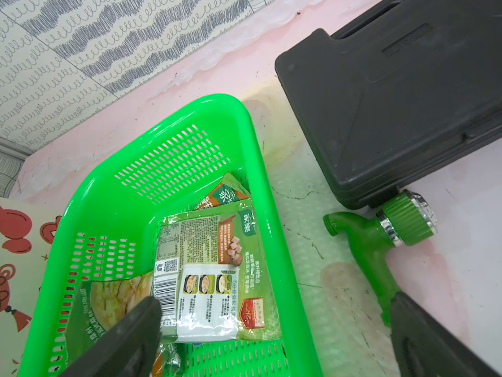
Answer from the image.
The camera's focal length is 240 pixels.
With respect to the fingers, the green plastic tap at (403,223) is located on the right.
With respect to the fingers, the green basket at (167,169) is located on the left.
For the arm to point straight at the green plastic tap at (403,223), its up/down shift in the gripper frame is 3.2 cm down.
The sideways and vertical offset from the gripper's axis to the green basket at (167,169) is 13.7 cm left and 5.3 cm down.
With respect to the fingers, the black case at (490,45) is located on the right.
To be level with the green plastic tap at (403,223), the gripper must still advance 8.9 cm.
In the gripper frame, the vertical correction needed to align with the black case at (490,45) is 8.3 cm up.
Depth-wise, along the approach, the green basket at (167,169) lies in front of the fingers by 21.7 cm.
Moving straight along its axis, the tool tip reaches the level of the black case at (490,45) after 14.3 cm.
